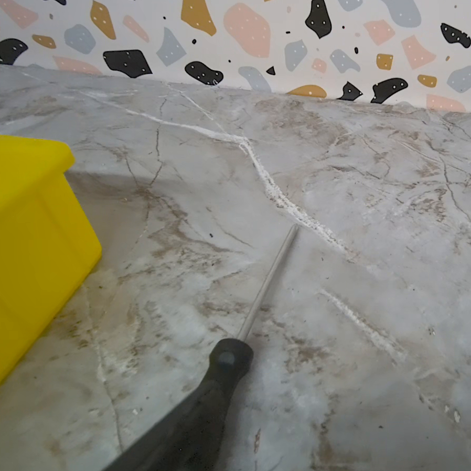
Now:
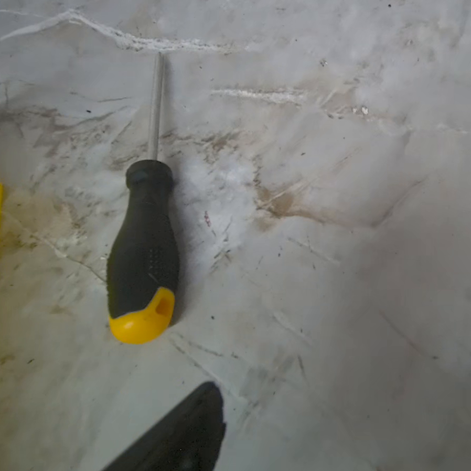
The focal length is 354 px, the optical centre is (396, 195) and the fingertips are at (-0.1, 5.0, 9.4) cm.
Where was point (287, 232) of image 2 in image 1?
out of view
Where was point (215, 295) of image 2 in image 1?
out of view
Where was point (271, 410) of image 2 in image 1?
out of view
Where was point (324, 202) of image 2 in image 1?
out of view
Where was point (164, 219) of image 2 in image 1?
[223, 415]
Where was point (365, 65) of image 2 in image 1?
[469, 362]
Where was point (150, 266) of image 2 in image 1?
[179, 470]
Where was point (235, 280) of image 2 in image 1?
out of view
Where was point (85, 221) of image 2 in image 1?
[144, 351]
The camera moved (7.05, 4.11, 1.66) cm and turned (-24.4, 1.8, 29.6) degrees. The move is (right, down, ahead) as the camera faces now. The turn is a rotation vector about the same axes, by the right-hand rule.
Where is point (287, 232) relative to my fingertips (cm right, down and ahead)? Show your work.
In image 1: out of view, so can't triangulate
Depth ≈ 17.2 cm
Right of the camera = (x − centre x) × depth / focal length = (287 − 396) × 17.2 / 354 = -5.3 cm
Down from the camera = (y − centre y) × depth / focal length = (232 − 195) × 17.2 / 354 = 1.8 cm
From the fingertips = (right, down, depth) − fingertips = (-5.3, 1.8, 17.2) − (-0.1, 5.0, 9.4) = (-5.2, -3.2, 7.8) cm
Would closing now pinch that exact spot? no
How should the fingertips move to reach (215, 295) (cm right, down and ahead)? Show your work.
In image 1: out of view, so can't triangulate
Depth ≈ 16.7 cm
Right of the camera ≈ -8.5 cm
Down from the camera ≈ 4.4 cm
From the fingertips = (right, down, depth) − fingertips = (-8.5, 4.4, 16.7) − (-0.1, 5.0, 9.4) = (-8.4, -0.6, 7.3) cm
Would closing now pinch that exact spot? no
